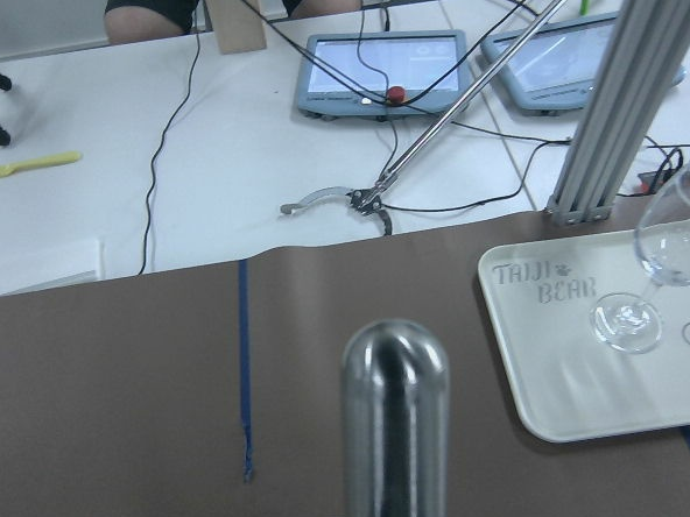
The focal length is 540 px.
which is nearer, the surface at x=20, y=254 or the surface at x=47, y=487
surface at x=47, y=487
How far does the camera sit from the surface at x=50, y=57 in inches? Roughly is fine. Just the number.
45
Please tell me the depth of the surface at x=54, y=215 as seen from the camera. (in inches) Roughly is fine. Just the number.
34
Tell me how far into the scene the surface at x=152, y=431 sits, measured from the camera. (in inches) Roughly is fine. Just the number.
20
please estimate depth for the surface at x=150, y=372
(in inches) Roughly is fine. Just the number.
22
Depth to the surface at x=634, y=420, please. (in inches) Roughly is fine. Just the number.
19
